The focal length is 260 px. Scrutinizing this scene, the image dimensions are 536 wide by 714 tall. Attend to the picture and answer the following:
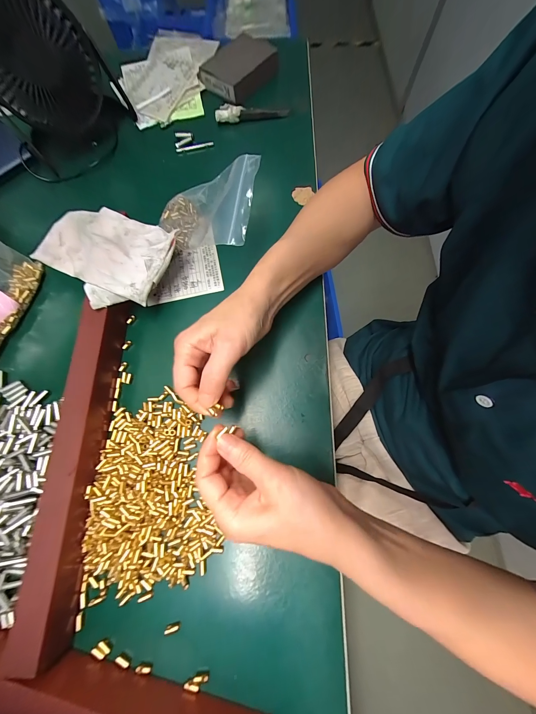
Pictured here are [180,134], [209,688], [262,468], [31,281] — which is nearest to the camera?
[262,468]

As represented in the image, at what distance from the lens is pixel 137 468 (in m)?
0.238

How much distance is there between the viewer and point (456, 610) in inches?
6.62

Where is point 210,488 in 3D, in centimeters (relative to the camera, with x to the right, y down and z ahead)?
(-3.9, 9.0, 18.0)

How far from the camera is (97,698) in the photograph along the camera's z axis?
0.624 feet

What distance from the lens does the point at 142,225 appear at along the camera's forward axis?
0.929ft

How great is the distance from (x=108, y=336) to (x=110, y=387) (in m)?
0.054

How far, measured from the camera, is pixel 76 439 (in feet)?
0.828

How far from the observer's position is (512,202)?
18.1cm

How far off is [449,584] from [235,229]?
1.057 ft

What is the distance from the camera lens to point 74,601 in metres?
0.222

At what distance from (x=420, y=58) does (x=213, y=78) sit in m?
1.266

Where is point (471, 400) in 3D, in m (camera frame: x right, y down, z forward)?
(0.156, 0.034, 0.203)

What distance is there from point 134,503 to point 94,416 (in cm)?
9.3

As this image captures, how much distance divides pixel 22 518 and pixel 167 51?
2.077 feet

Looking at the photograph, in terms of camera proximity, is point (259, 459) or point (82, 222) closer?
point (259, 459)

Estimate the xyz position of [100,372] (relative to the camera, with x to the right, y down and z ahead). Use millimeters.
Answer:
(-172, 16, 271)

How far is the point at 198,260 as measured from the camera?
315mm

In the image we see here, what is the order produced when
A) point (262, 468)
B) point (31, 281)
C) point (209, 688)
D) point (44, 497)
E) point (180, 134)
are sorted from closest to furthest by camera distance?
point (262, 468), point (209, 688), point (44, 497), point (31, 281), point (180, 134)

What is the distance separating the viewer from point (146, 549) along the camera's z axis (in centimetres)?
23.0

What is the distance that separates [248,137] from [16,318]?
15.21 inches

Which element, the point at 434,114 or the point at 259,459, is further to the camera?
the point at 434,114

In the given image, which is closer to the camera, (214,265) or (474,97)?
(474,97)
